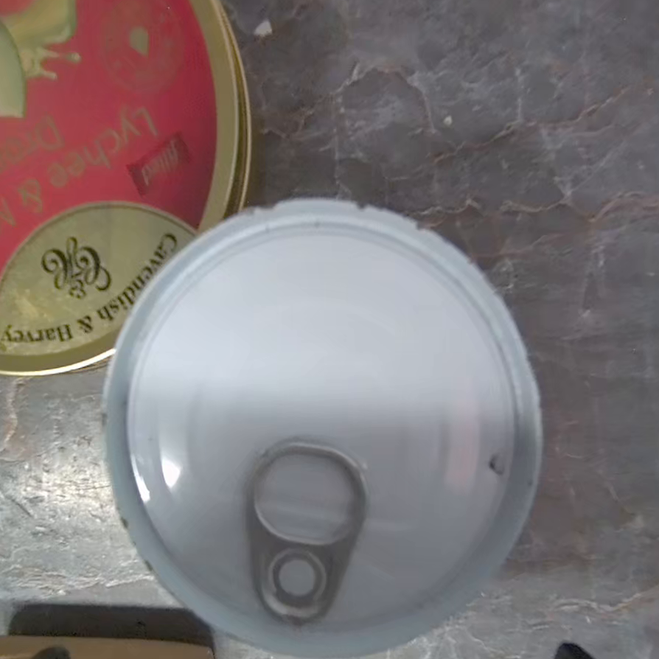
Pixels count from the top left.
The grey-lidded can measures 7.6 centimeters across.
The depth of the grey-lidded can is 8.7 centimeters.
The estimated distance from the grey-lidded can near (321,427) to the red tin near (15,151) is 8.3 centimeters.
